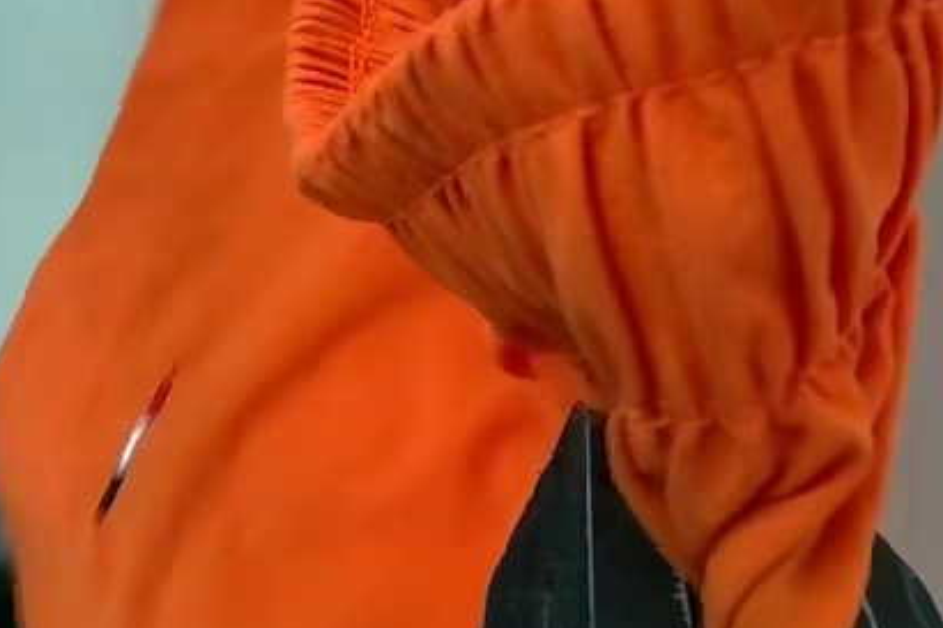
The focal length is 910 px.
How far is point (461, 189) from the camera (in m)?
0.06
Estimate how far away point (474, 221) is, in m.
0.07
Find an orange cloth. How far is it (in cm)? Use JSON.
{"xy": [652, 143], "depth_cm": 5.6}
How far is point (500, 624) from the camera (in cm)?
6.1
